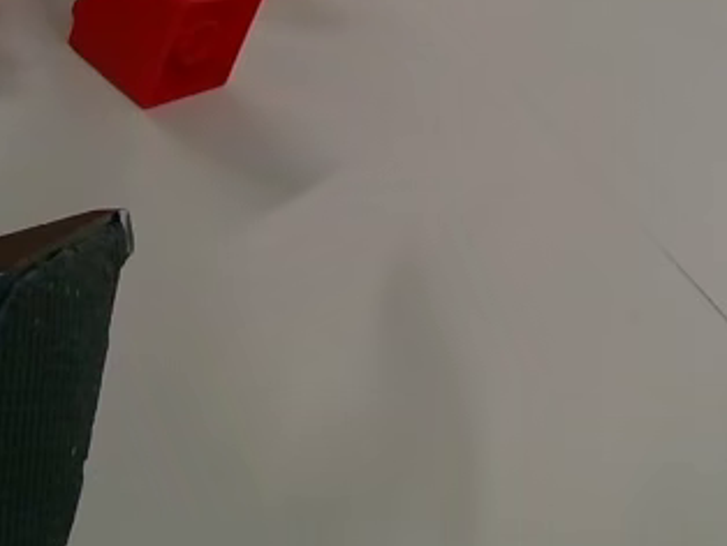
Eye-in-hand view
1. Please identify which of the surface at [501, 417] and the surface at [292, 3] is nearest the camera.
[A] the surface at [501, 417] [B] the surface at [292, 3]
A
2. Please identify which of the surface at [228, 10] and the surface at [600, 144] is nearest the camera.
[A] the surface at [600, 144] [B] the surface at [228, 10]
B
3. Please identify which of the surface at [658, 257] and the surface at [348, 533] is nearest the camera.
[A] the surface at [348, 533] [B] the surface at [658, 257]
A
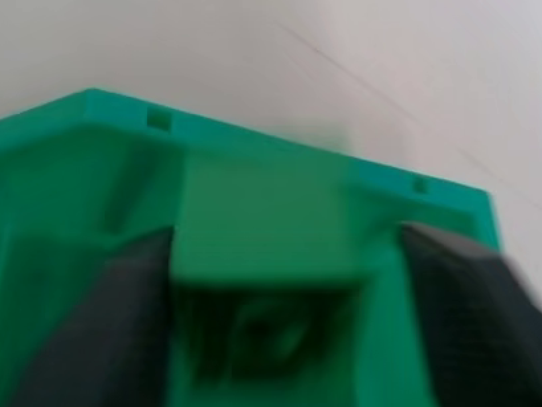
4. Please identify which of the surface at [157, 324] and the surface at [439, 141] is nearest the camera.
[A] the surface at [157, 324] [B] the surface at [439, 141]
A
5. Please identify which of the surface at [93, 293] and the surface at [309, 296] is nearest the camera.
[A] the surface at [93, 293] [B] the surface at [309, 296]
A
